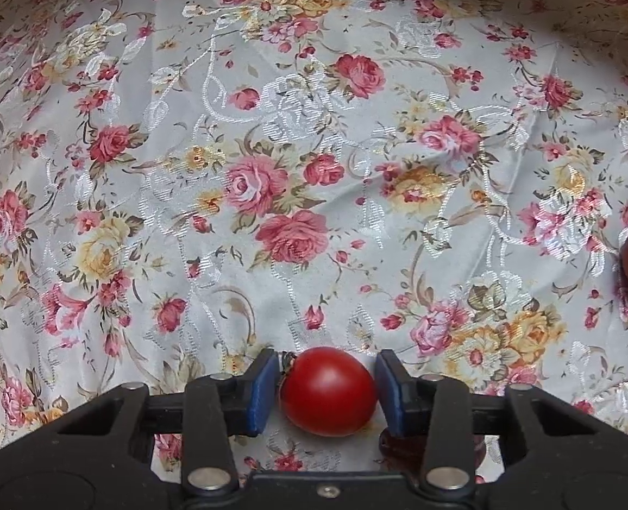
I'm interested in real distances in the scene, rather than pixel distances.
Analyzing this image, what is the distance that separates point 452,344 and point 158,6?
24.5cm

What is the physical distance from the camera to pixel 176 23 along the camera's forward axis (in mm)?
196

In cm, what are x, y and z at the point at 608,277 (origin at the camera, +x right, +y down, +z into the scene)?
(14.9, 1.1, 16.7)

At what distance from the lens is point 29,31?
207mm

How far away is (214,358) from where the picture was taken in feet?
0.531

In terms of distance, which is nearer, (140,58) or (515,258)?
(515,258)

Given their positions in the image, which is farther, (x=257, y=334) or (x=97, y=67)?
(x=97, y=67)

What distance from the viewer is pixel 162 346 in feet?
0.536

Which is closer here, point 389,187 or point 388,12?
point 389,187

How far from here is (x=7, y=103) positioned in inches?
7.52

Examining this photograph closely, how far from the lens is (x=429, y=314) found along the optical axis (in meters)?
0.166

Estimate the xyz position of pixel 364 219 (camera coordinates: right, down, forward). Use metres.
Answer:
(0.022, -0.015, 0.174)

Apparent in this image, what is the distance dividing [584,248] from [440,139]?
9.1cm

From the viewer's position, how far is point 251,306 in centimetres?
16.7

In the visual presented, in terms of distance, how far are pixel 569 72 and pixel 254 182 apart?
0.632 feet

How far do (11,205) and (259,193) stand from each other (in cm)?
14.3

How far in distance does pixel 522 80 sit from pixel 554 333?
13.5 centimetres

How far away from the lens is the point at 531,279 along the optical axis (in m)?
0.167

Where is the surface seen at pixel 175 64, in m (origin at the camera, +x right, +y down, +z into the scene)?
(-0.074, -0.101, 0.190)

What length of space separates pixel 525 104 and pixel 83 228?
0.759ft

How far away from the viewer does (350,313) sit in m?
0.166
